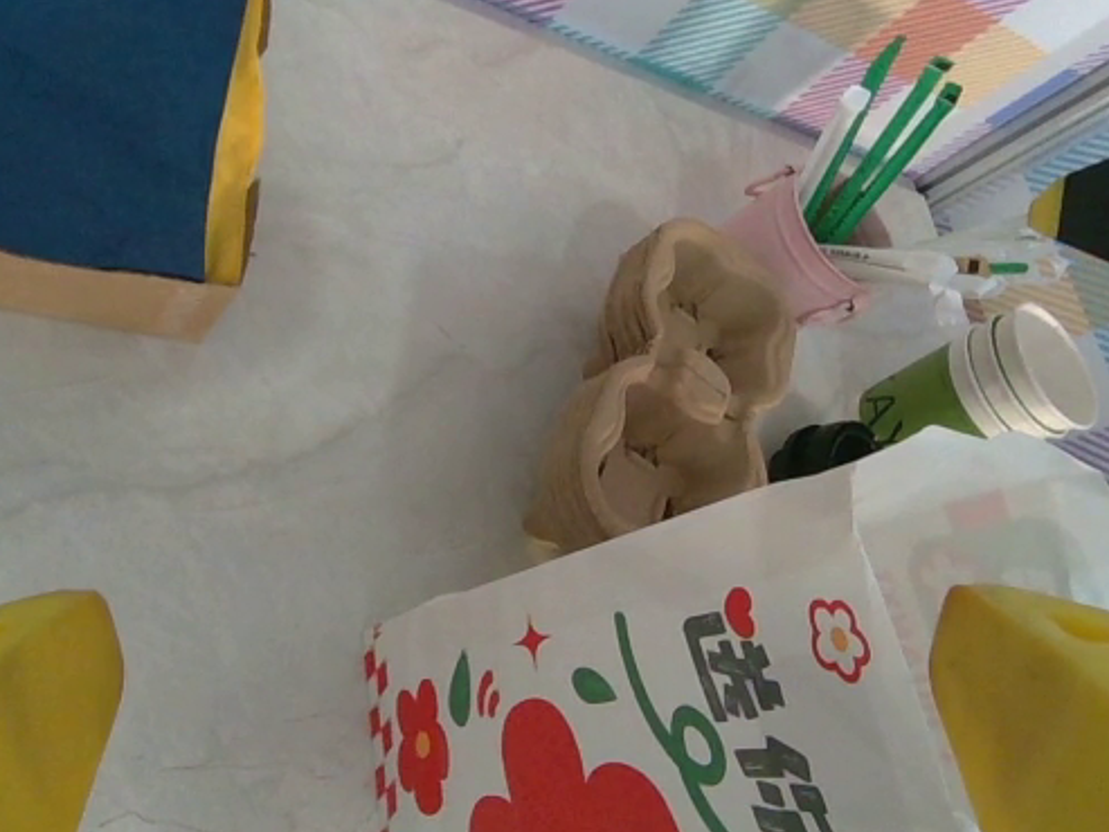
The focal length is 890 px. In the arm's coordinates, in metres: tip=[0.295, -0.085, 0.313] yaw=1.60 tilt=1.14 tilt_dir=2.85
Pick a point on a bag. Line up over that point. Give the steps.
Bag: pixel (711, 671)
Going straight down, the gripper lands at: (26, 809)
Error right in the image ≈ 0.118 m
Error up in the image ≈ 0.023 m
Image right, in the arm's axes = (cos(yaw), sin(yaw)) = (cos(1.60), sin(1.60)) = (-0.029, 1.000)
Image up, in the arm's axes = (-sin(yaw), cos(yaw)) = (-1.000, -0.029)
Move = error right * image right + error up * image up = 0.118 * (-0.029, 1.000) + 0.023 * (-1.000, -0.029) = (-0.026, 0.117) m
Goal = tip + move = (0.295, -0.085) + (-0.026, 0.117) = (0.269, 0.032) m
Length of the move = sqrt((-0.026)^2 + 0.117^2) = 0.120 m
Already lined up (within 0.02 m)? 0.120 >= 0.02, so no
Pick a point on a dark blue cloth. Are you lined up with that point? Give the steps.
Dark blue cloth: pixel (21, 68)
Going straight down, the gripper lands at: (26, 809)
Error right in the image ≈ -0.084 m
Error up in the image ≈ 0.269 m
Image right, in the arm's axes = (cos(yaw), sin(yaw)) = (cos(1.60), sin(1.60)) = (-0.029, 1.000)
Image up, in the arm's axes = (-sin(yaw), cos(yaw)) = (-1.000, -0.029)
Move = error right * image right + error up * image up = -0.084 * (-0.029, 1.000) + 0.269 * (-1.000, -0.029) = (-0.267, -0.092) m
Goal = tip + move = (0.295, -0.085) + (-0.267, -0.092) = (0.028, -0.177) m
Length of the move = sqrt((-0.267)^2 + (-0.092)^2) = 0.282 m
Lined up (within 0.02 m)? 0.282 >= 0.02, so no
